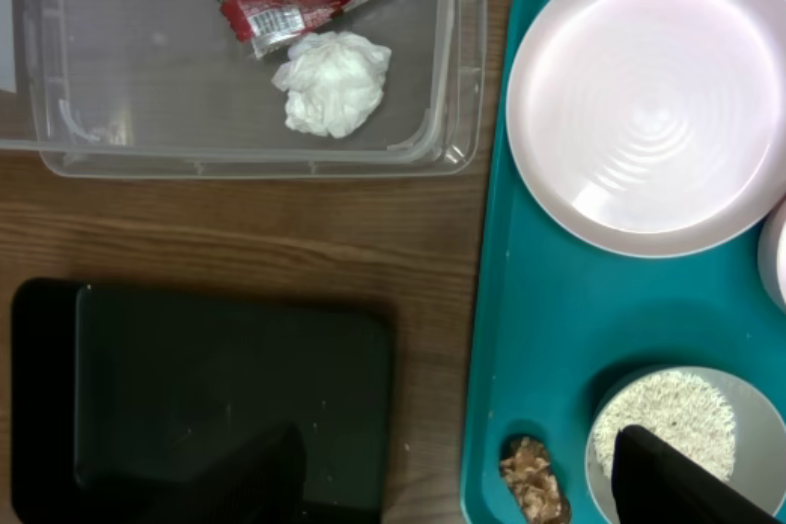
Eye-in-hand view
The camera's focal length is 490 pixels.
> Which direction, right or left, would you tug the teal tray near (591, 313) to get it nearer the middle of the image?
Left
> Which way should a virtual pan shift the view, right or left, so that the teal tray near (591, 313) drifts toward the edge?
Left
